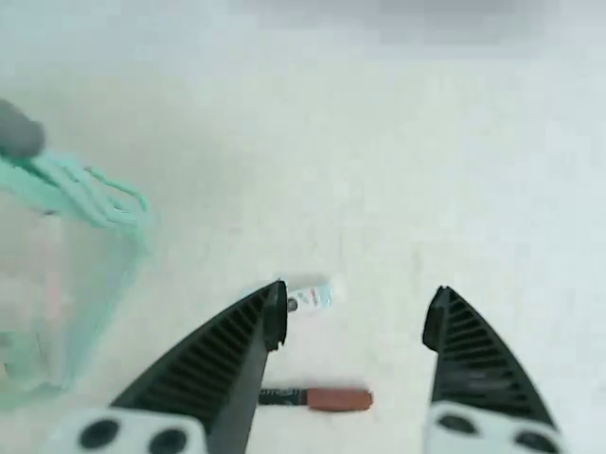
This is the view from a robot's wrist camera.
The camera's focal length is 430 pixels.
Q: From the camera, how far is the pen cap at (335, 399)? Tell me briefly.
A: The depth of the pen cap at (335, 399) is 0.284 m.
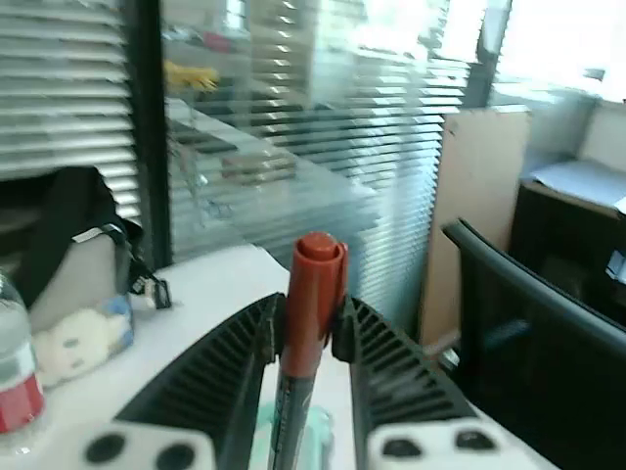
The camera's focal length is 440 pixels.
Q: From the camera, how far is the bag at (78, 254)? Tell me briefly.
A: The depth of the bag at (78, 254) is 0.454 m.
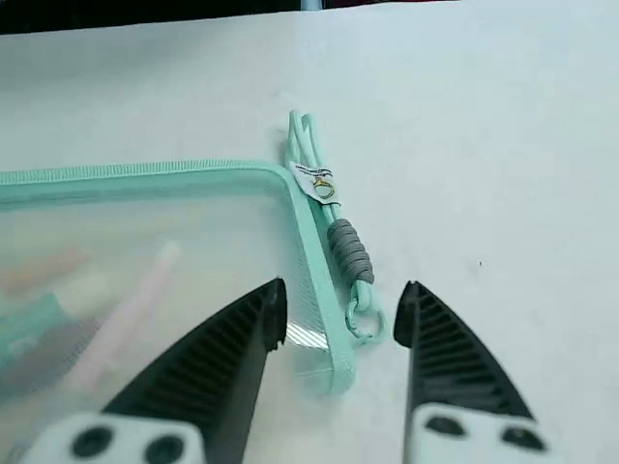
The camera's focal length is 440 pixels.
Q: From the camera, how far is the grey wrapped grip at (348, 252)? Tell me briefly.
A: The depth of the grey wrapped grip at (348, 252) is 0.212 m.
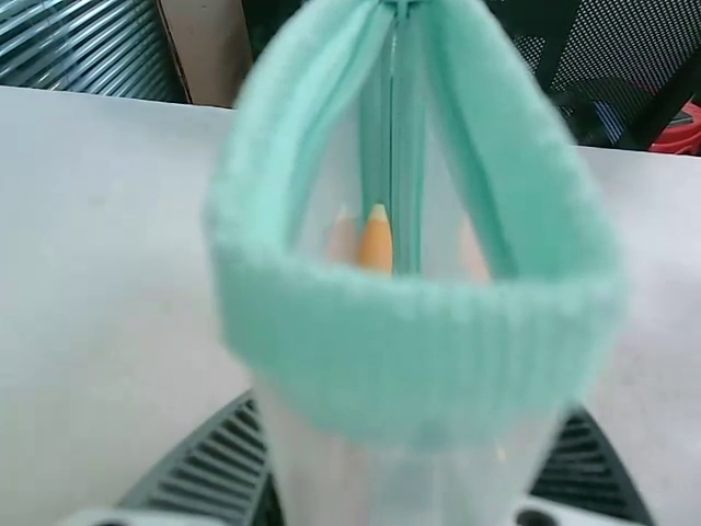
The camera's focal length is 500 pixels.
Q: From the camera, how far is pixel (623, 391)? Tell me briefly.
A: The depth of pixel (623, 391) is 0.260 m.
